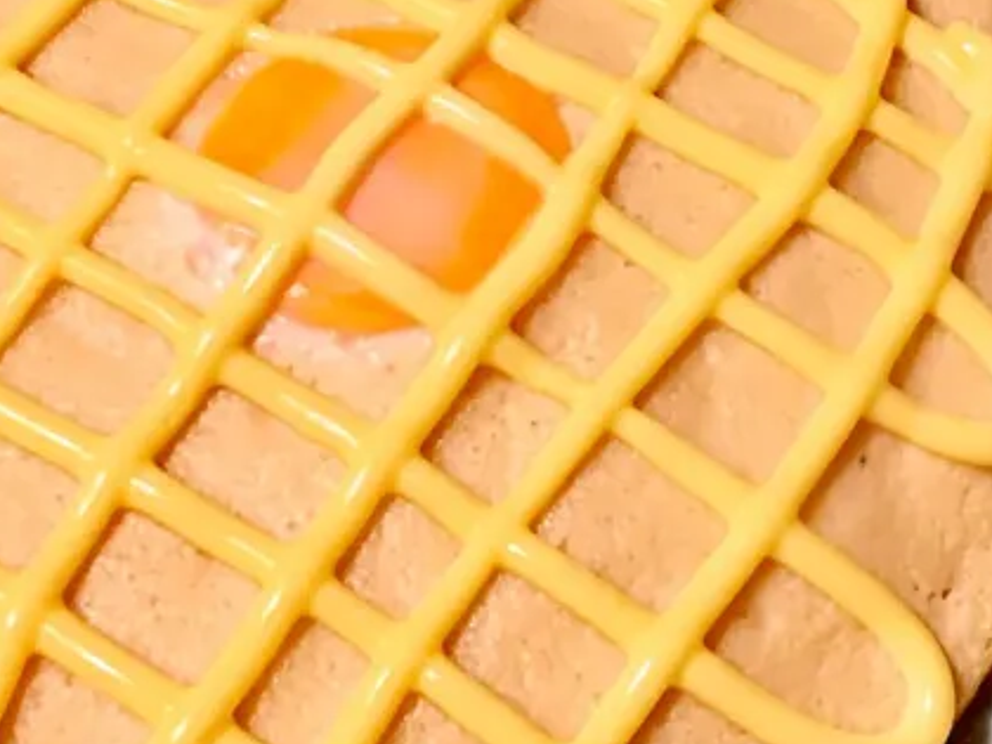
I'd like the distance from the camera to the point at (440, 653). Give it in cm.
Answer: 38.6cm
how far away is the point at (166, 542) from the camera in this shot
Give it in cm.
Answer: 39.3cm
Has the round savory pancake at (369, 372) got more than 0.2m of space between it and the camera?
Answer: yes
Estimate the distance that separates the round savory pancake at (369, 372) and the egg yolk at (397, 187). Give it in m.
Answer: 0.023m
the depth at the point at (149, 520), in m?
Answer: 0.393m
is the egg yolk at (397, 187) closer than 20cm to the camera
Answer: no
